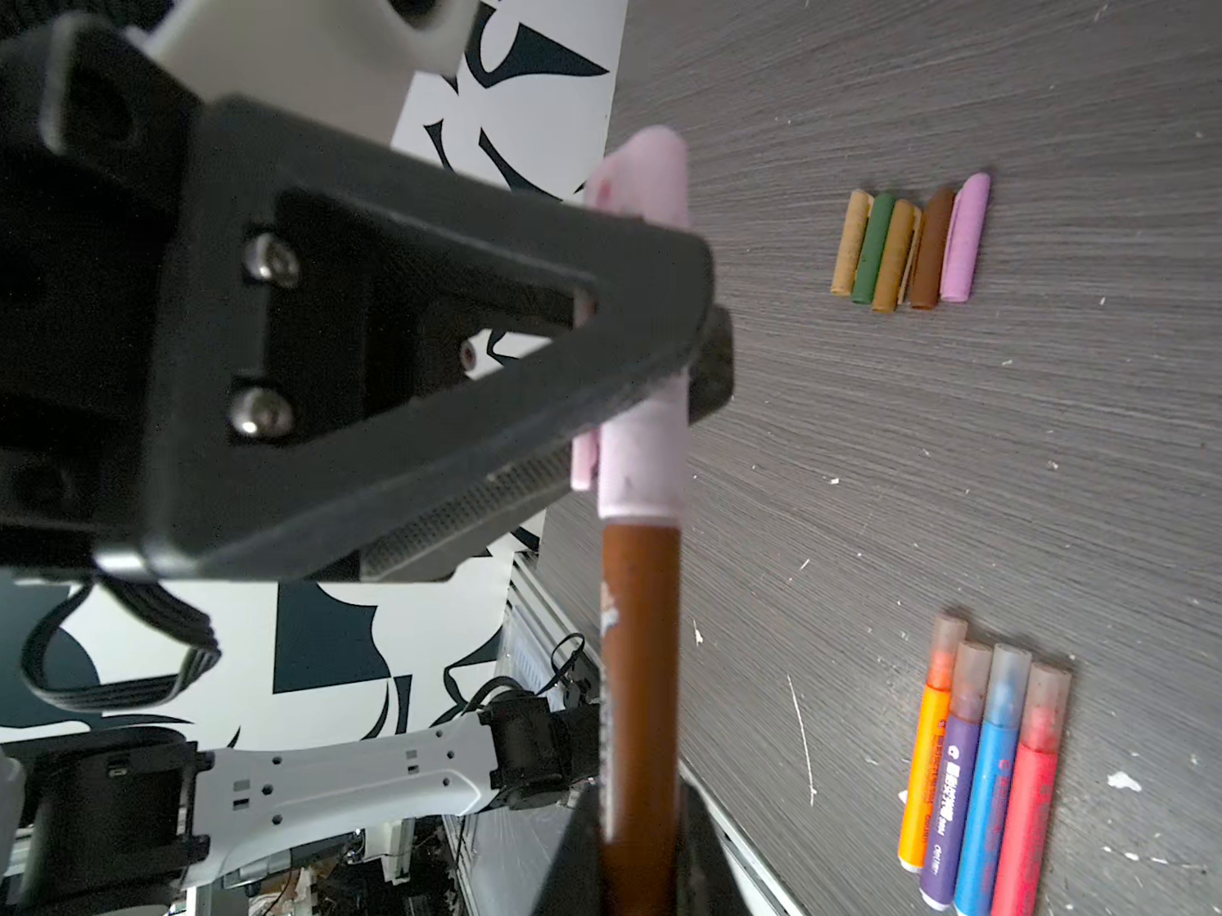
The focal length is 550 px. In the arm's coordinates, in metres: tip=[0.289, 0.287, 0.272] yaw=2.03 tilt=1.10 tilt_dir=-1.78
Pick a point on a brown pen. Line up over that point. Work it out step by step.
Brown pen: pixel (638, 680)
Spot straight below the gripper: (1141, 664)
Offset right in the picture ≈ 0.017 m (measured parallel to the ground, though from here the point appears left of the landing spot)
Offset up in the picture ≈ 0.024 m (measured parallel to the ground, though from here the point appears below the landing spot)
Picture right, in the arm's axes = (cos(yaw), sin(yaw)) = (cos(2.03), sin(2.03)) = (-0.443, 0.896)
Picture up, in the arm's axes = (-sin(yaw), cos(yaw)) = (-0.896, -0.443)
Move = offset right * picture right + offset up * picture up = 0.017 * (-0.443, 0.896) + 0.024 * (-0.896, -0.443) = (-0.029, 0.005) m
Goal = tip + move = (0.289, 0.287) + (-0.029, 0.005) = (0.260, 0.292) m
Distance to move = sqrt((-0.029)^2 + 0.005^2) = 0.029 m
Already lined up (within 0.02 m)? 0.029 >= 0.02, so no
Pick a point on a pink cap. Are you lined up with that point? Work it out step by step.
Pink cap: pixel (644, 463)
Spot straight below the gripper: (1141, 664)
Offset right in the picture ≈ 0.018 m (measured parallel to the ground, though from here the point appears left of the landing spot)
Offset up in the picture ≈ 0.052 m
Picture right, in the arm's axes = (cos(yaw), sin(yaw)) = (cos(2.03), sin(2.03)) = (-0.443, 0.896)
Picture up, in the arm's axes = (-sin(yaw), cos(yaw)) = (-0.896, -0.443)
Move = offset right * picture right + offset up * picture up = 0.018 * (-0.443, 0.896) + 0.052 * (-0.896, -0.443) = (-0.055, -0.007) m
Goal = tip + move = (0.289, 0.287) + (-0.055, -0.007) = (0.234, 0.280) m
Distance to move = sqrt((-0.055)^2 + (-0.007)^2) = 0.055 m
Lined up (within 0.02 m)? 0.055 >= 0.02, so no
